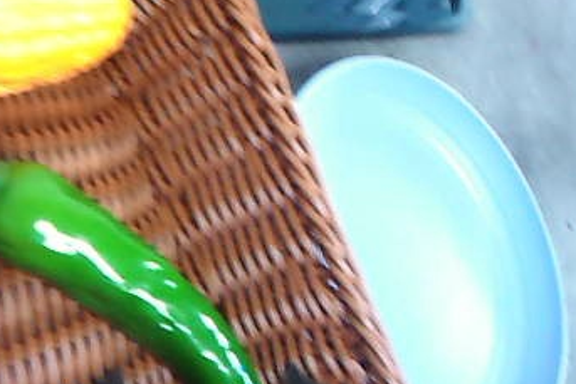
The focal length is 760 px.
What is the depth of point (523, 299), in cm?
42.1
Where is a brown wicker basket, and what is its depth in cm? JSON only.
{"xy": [178, 133], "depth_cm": 28.8}
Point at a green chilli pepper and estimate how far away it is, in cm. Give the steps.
Position in the image: (41, 222)
Edge pixels: (124, 331), (175, 266)
Apparent size = √((175 - 124)² + (331 - 266)²) = 83 px
True size ≈ 2.7 cm
Depth = focal length × true size / apparent size = 760 × 2.7 / 83 = 24.7 cm
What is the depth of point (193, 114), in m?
0.285
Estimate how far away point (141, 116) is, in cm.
29.2
